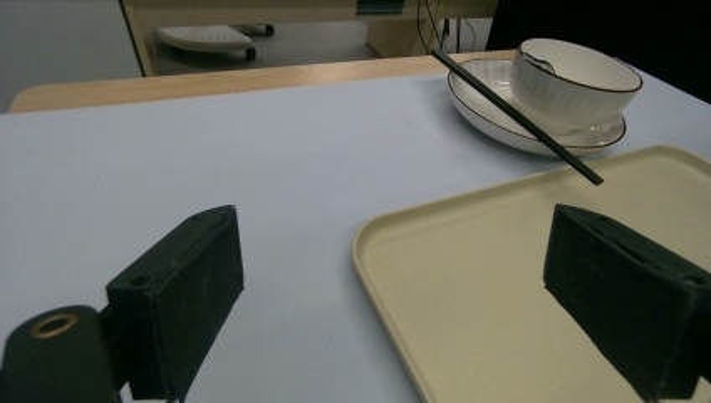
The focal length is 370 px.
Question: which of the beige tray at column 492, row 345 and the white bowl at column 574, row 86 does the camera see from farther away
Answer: The white bowl.

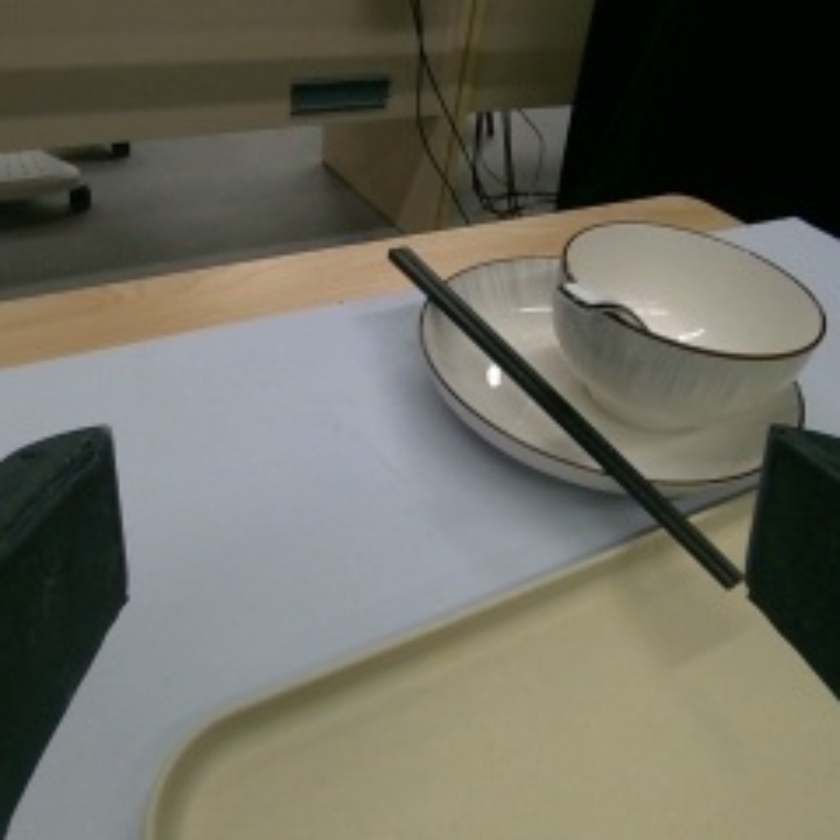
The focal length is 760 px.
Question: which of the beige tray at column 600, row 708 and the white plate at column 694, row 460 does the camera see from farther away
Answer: The white plate.

